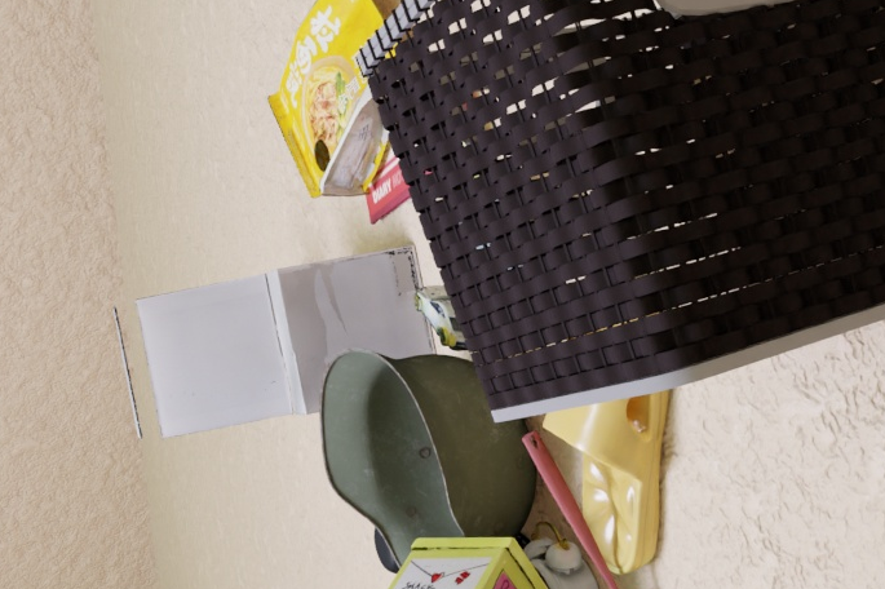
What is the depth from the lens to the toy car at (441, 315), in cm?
122.6
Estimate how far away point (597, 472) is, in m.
0.93
